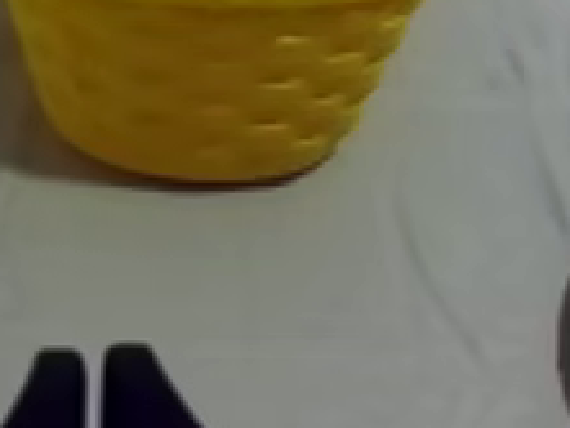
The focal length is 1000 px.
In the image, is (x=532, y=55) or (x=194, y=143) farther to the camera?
(x=532, y=55)

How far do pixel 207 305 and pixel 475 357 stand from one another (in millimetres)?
107

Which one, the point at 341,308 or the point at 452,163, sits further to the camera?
the point at 452,163

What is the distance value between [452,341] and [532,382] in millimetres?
36

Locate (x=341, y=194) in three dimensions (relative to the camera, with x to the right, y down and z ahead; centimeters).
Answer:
(2.5, -0.8, 44.4)

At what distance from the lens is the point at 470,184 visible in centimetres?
45.8

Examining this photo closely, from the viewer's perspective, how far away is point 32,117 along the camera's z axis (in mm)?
462

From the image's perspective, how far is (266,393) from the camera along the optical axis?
0.359m

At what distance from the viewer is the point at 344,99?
16.65 inches

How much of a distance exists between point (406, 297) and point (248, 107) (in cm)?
10.0

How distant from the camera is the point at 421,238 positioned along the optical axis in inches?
16.85

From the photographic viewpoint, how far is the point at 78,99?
40.9 centimetres

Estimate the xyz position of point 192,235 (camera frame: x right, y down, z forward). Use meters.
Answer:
(-0.039, 0.009, 0.416)

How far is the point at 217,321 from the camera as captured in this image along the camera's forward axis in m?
0.382

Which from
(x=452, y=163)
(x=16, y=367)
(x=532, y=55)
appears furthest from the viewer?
(x=532, y=55)

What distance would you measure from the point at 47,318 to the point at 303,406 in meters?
0.103

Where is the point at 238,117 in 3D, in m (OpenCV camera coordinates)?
(-0.019, -0.039, 0.407)

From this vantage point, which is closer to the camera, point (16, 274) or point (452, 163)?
point (16, 274)

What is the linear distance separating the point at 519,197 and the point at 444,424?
13.8cm

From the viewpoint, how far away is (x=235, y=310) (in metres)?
0.386

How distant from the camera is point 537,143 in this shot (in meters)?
0.485

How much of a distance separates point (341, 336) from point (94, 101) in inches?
5.49

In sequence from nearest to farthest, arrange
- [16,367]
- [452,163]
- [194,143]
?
1. [16,367]
2. [194,143]
3. [452,163]
